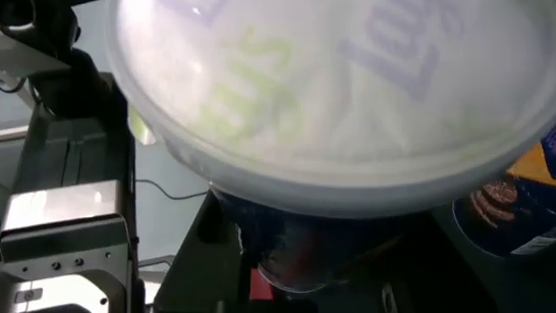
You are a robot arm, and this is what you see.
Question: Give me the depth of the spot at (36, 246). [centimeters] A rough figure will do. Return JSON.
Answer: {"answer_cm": 40}

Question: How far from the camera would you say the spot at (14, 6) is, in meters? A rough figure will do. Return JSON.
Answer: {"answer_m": 0.37}

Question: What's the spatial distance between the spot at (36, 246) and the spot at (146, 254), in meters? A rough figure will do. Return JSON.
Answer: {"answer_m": 0.82}

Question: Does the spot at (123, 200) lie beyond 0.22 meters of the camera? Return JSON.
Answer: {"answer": true}

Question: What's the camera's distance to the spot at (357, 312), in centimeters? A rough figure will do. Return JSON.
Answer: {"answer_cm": 23}

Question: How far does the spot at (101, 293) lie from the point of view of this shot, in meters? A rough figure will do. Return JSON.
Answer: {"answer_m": 0.38}

